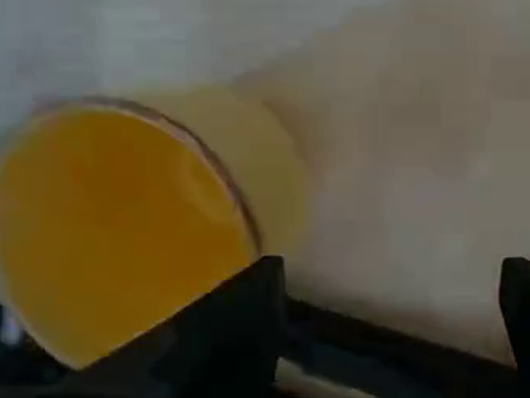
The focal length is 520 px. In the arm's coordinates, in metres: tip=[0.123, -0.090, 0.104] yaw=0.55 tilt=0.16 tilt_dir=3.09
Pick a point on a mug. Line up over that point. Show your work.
Mug: at (123, 224)
Spot straight below the gripper: (403, 166)
Error right in the image: about -0.103 m
Error up in the image: about -0.015 m
Image right, in the arm's axes = (cos(yaw), sin(yaw)) = (cos(0.55), sin(0.55)) = (0.853, 0.523)
Image up, in the arm's axes = (-sin(yaw), cos(yaw)) = (-0.523, 0.853)
Move = error right * image right + error up * image up = -0.103 * (0.853, 0.523) + (-0.015) * (-0.523, 0.853) = (-0.080, -0.067) m
New position = tip + move = (0.123, -0.090) + (-0.080, -0.067) = (0.043, -0.157) m
Distance to move = sqrt((-0.080)^2 + (-0.067)^2) = 0.104 m
Lined up before moving (within 0.02 m)? 0.104 >= 0.02, so no
